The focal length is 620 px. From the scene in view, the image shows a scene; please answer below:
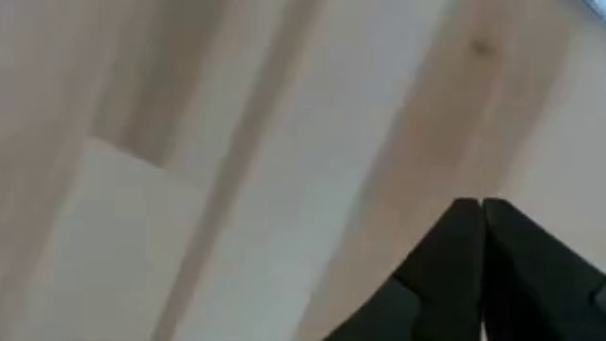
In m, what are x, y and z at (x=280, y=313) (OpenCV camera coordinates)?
(-0.006, 0.046, 0.213)

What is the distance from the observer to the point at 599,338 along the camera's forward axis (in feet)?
0.190

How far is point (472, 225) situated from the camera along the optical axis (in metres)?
0.090

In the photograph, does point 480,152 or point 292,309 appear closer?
point 480,152

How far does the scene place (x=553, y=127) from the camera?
0.176 metres

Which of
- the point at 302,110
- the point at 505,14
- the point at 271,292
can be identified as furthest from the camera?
the point at 271,292

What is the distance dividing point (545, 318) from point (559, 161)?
5.01 inches

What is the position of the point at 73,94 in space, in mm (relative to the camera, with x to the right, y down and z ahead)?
(-68, -23, 203)

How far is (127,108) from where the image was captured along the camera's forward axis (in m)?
0.201

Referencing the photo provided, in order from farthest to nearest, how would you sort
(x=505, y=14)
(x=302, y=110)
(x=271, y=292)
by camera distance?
(x=271, y=292)
(x=302, y=110)
(x=505, y=14)

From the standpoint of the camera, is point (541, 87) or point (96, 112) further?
point (96, 112)

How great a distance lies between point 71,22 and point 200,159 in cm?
5.5

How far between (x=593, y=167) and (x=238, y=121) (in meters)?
0.109

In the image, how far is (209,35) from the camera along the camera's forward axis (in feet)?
0.620

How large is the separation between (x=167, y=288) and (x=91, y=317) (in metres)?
0.029

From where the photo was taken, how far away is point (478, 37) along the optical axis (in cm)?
17.3

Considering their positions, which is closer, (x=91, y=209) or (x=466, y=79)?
(x=466, y=79)

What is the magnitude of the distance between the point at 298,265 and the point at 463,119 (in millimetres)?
71

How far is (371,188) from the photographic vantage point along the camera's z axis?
194 millimetres

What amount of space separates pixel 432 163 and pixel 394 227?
2.4 centimetres

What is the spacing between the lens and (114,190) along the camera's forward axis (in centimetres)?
21.1

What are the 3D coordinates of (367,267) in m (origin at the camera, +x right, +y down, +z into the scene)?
(0.021, 0.031, 0.202)

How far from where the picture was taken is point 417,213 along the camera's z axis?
19.3 cm
